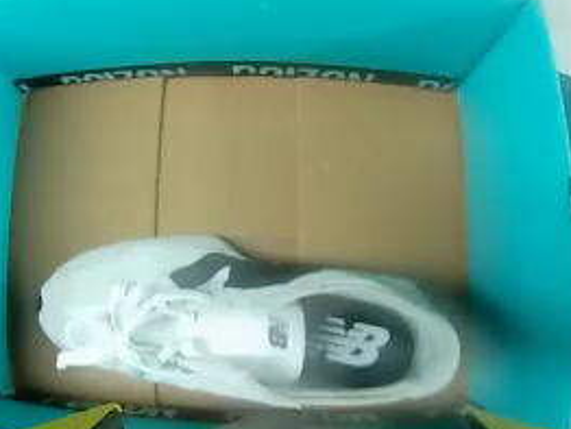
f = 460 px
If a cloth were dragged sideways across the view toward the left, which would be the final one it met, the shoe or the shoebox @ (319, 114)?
the shoe

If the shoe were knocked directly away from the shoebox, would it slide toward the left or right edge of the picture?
left

